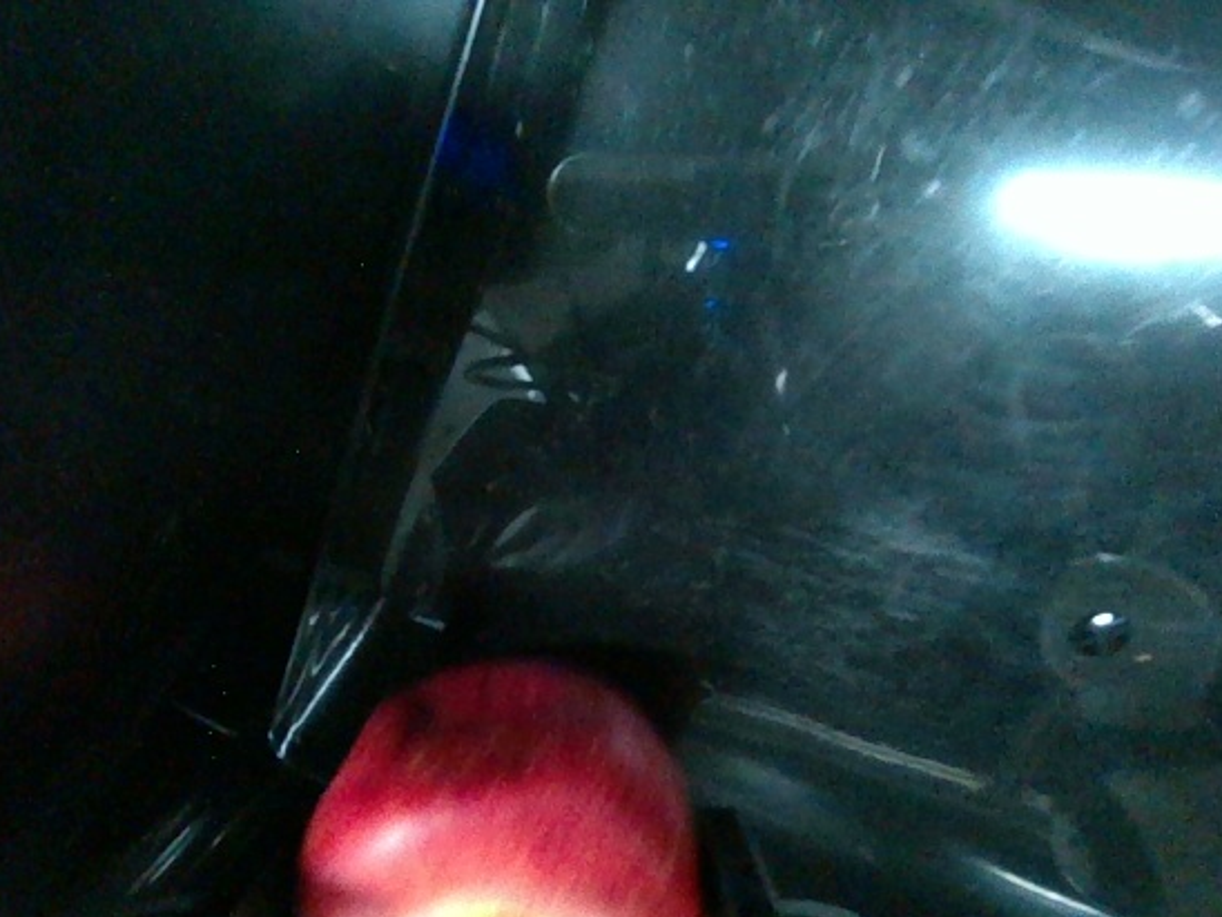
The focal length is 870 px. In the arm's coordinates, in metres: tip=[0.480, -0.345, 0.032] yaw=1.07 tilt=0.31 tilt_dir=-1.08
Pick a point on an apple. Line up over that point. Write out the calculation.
Apple: at (498, 893)
Going straight down, the gripper lands at: (503, 872)
Offset right in the picture ≈ 0.008 m
Offset up in the picture ≈ 0.026 m, after correcting for the viewing angle (in raw pixels, the point is below the landing spot)
Picture right, in the arm's axes = (cos(yaw), sin(yaw)) = (cos(1.07), sin(1.07)) = (0.480, 0.877)
Picture up, in the arm's axes = (-sin(yaw), cos(yaw)) = (-0.877, 0.480)
Move = offset right × picture right + offset up × picture up = 0.008 × (0.480, 0.877) + 0.026 × (-0.877, 0.480) = (-0.019, 0.019) m
New position = tip + move = (0.480, -0.345) + (-0.019, 0.019) = (0.461, -0.326) m
Length of the move = √((-0.019)² + 0.019²) = 0.027 m
Lined up before the move (within 0.02 m)? 0.027 ≥ 0.02, so no
